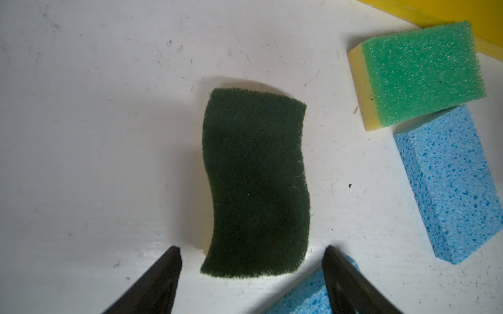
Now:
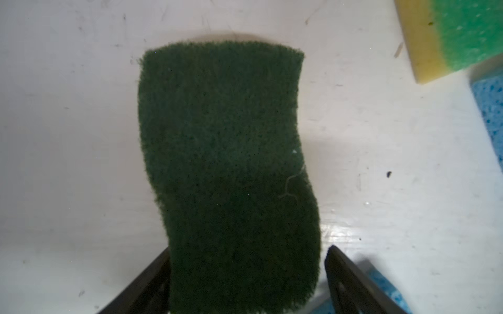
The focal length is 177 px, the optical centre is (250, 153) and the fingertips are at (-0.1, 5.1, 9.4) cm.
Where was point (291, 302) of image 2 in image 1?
[290, 263]
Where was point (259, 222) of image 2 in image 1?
[275, 204]
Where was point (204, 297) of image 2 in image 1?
[235, 255]
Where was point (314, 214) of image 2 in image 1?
[307, 203]
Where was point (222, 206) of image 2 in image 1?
[254, 191]
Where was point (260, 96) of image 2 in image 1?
[282, 126]
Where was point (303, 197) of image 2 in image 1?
[302, 191]
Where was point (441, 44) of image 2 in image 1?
[376, 111]
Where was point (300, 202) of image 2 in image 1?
[300, 193]
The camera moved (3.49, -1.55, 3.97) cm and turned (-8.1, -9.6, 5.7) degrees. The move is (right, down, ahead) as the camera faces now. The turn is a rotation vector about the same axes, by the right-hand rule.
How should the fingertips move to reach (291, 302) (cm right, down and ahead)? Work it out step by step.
In image 1: (290, 263)
Lens distortion: small
Without the rotation = (290, 263) rotated by (8.1, 9.6, -5.7) degrees = (328, 230)
Parallax in y = 230 - 302 = -72 px
Pixels from centre = 230 - 153 = 77 px
Depth = (focal length × move down - pixels from centre × move ahead) / parallax = (177 × (-1.55) - 77 × 3.97) / (-72) = (-274.35 - 305.69) / (-72) = -580.04 / (-72) = 8.1 cm
Right of the camera ≈ 1.9 cm
Down from the camera ≈ 6.4 cm
From the fingertips = (right, down, depth) - fingertips = (1.9, 6.4, 8.1) - (-0.1, 5.1, 9.4) = (2.0, 1.3, -1.3) cm
Is that point where the fingertips would close? yes
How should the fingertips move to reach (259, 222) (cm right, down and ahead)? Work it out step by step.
In image 1: (275, 204)
Lens distortion: small
Without the rotation = (275, 204) rotated by (8.1, 9.6, -5.7) degrees = (309, 175)
Parallax in x = 309 - 259 = 50 px
Pixels from centre = 309 - 250 = 59 px
Depth = (focal length × move right - pixels from centre × move ahead) / parallax = (177 × 3.49 - 59 × 3.97) / 50 = (617.73 - 234.23) / 50 = 383.5 / 50 = 7.7 cm
Right of the camera ≈ 0.4 cm
Down from the camera ≈ 2.8 cm
From the fingertips = (right, down, depth) - fingertips = (0.4, 2.8, 7.7) - (-0.1, 5.1, 9.4) = (0.5, -2.3, -1.7) cm
Is that point where the fingertips would close? no
